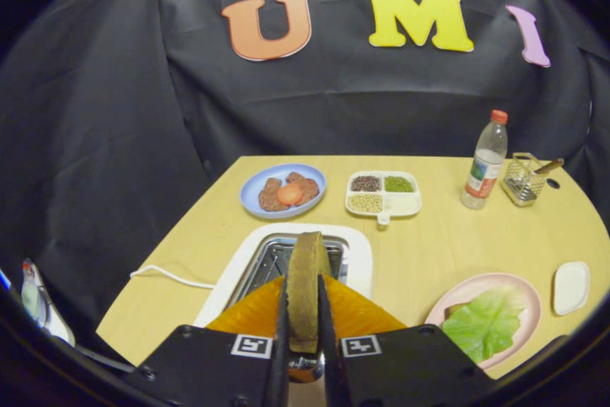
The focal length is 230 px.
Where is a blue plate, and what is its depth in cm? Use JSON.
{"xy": [278, 171], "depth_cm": 59.6}
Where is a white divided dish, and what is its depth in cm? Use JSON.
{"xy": [400, 203], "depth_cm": 44.0}
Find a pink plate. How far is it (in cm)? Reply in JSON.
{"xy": [475, 285], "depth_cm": 23.0}
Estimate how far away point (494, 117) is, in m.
0.298
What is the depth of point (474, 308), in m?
0.193
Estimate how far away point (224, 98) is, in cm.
70.9
